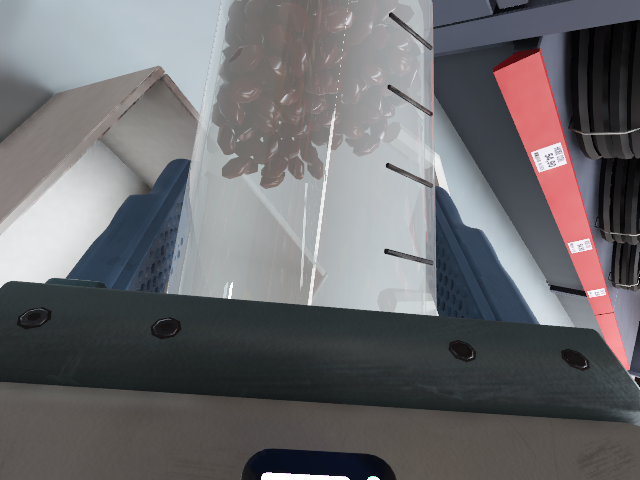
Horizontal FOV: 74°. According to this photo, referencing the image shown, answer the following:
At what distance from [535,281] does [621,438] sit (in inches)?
48.01

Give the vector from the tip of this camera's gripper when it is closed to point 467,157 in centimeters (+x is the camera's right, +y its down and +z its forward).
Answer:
(25.5, -12.3, 55.9)

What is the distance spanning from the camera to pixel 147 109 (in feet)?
0.69

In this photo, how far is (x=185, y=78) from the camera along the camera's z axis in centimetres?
32.6

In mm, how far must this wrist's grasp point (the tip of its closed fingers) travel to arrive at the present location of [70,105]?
144

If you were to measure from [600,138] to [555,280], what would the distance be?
76.9cm

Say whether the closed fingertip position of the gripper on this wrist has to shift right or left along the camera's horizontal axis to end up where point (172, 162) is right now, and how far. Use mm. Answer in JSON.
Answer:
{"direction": "left", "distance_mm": 48}

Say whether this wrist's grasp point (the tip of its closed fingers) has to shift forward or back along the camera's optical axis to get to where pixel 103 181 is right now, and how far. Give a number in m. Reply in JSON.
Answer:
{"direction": "forward", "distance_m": 0.125}

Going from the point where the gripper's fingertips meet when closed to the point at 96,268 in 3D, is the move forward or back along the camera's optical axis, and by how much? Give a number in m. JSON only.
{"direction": "back", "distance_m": 0.065}

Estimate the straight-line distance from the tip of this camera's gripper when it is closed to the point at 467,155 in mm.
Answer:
626

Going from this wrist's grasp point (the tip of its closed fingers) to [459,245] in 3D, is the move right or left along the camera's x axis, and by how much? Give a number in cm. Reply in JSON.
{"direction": "right", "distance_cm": 4.6}

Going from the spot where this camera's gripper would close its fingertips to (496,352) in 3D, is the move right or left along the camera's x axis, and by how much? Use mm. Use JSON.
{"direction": "right", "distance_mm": 35}

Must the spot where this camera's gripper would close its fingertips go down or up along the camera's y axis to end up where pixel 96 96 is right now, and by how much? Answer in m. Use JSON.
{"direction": "up", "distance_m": 0.051}

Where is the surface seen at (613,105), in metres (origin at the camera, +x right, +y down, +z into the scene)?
(0.327, -0.150, 0.472)

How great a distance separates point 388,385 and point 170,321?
37mm

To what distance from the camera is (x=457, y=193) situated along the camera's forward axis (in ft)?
2.34

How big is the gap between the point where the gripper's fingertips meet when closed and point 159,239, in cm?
6.4

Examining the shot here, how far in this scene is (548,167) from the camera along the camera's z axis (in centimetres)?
56.8

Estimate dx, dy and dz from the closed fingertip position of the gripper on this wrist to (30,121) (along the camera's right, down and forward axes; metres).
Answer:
(-0.162, -0.051, 0.080)

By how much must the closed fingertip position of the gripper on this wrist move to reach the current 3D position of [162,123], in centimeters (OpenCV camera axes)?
(-7.5, -4.2, 5.2)
